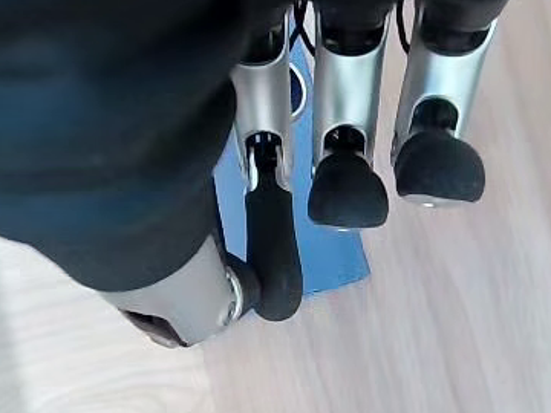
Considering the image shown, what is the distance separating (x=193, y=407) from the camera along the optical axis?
0.411 metres

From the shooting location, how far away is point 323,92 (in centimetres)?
13.5

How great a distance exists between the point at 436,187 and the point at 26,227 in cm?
8.6

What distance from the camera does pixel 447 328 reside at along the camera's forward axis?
174 mm

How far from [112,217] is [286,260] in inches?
2.88

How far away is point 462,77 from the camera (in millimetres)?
120

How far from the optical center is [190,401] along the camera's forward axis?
41.2cm

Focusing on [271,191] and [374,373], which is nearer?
[271,191]

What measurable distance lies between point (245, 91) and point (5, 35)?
0.301ft

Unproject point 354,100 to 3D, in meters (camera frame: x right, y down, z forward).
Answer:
(0.020, -0.026, 0.132)

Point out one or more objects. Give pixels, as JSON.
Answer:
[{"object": "wooden cabinet", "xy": [510, 404]}]

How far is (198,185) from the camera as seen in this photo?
69 millimetres

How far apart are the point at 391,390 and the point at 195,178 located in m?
0.175

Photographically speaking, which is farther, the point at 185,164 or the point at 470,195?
the point at 470,195

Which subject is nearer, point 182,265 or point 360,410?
point 182,265

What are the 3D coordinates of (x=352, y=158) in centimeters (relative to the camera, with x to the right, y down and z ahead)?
(2.0, -1.2, 13.2)

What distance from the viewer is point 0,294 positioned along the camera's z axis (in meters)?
0.369

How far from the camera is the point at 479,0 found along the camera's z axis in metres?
0.082
